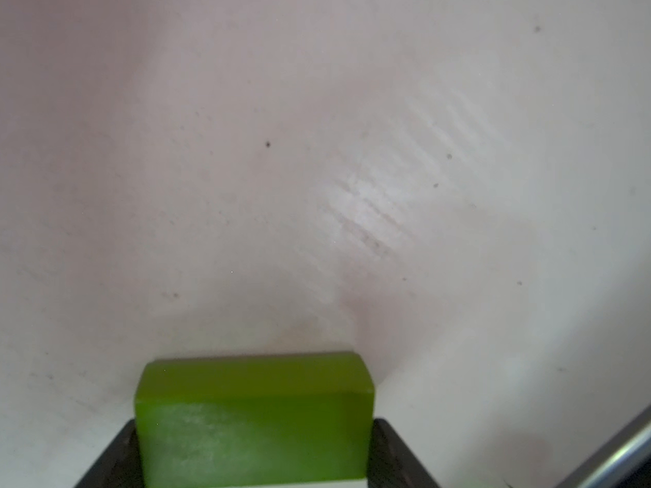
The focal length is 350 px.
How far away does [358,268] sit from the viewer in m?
0.097

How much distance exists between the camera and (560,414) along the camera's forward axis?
0.429ft

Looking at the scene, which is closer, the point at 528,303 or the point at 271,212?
the point at 271,212

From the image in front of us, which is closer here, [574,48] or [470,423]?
[574,48]

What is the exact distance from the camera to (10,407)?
86mm

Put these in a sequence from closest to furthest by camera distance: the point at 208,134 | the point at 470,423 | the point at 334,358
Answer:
the point at 208,134
the point at 334,358
the point at 470,423

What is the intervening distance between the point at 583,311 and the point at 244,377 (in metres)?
0.101

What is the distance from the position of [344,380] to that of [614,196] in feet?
0.278

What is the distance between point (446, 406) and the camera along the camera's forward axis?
0.387 feet

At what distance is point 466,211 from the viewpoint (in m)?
0.098

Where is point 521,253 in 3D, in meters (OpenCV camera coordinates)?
(0.052, 0.002, 0.106)

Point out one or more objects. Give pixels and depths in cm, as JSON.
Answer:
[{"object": "table", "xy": [268, 146], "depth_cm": 8.2}]

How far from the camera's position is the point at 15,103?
6.6 cm

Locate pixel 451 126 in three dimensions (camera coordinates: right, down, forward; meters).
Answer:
(0.029, -0.027, 0.090)

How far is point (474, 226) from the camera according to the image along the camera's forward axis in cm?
10.0

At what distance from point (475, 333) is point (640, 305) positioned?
50 millimetres

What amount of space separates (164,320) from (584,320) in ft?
0.404

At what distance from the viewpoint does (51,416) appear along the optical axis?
3.53 inches
